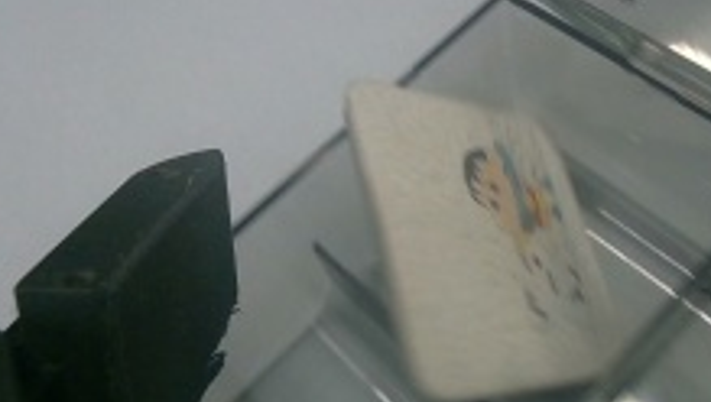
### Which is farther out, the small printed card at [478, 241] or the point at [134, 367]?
Looks like the small printed card at [478, 241].

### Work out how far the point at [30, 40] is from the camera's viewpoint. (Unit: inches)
Somewhere near 9.7 inches.

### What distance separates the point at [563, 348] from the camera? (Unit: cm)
12.6 centimetres or so.

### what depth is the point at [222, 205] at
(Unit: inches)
Maybe 3.9 inches.

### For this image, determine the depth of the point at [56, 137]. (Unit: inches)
8.7 inches, roughly.

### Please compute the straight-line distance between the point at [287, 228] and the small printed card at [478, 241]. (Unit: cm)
Looks like 6.9 centimetres.

